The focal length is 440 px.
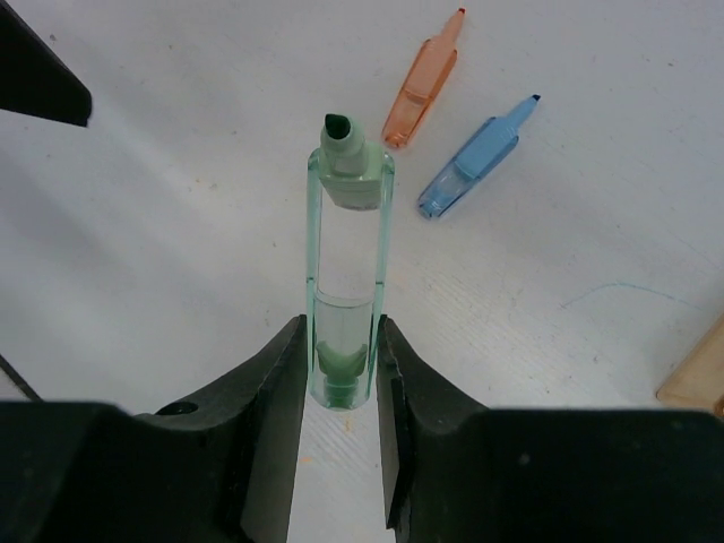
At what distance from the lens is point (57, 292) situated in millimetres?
336

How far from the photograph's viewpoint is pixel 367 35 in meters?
0.337

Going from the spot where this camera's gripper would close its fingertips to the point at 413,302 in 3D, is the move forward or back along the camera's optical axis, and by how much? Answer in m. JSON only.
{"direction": "forward", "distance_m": 0.159}

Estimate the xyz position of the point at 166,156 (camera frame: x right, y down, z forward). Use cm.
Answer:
(-15.2, -9.4, 34.1)

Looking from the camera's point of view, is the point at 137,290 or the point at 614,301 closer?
the point at 614,301

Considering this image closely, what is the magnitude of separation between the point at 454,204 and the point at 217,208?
0.174 metres

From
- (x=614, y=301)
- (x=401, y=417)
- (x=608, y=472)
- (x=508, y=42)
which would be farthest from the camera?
(x=508, y=42)

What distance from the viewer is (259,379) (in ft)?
0.301

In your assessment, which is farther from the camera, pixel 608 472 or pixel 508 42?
pixel 508 42

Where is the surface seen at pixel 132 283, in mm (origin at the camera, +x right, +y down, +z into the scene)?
(-172, 4, 331)

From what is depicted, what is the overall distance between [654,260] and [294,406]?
0.283 m

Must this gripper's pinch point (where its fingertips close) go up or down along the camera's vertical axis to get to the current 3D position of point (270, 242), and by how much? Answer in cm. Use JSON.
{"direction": "up", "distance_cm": 4.3}

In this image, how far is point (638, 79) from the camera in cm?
31.2

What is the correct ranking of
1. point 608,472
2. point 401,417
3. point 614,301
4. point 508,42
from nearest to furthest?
1. point 608,472
2. point 401,417
3. point 614,301
4. point 508,42

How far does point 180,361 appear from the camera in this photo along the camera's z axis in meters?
0.319

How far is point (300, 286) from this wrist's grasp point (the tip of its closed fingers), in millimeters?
173

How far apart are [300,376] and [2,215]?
360 mm

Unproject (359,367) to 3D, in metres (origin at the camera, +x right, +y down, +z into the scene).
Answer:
(-0.001, 0.029, 0.145)

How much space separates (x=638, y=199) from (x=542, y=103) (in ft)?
0.312

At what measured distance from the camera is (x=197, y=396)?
8.3cm

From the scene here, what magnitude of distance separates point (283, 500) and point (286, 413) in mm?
20

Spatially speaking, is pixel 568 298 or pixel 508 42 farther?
pixel 508 42

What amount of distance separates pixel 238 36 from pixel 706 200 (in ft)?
1.193

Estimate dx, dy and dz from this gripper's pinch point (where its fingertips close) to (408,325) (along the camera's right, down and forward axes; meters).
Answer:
(0.038, 0.016, 0.157)

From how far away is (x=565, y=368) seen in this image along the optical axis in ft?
0.960

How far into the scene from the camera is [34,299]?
0.337 m

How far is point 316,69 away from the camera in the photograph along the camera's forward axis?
338 mm
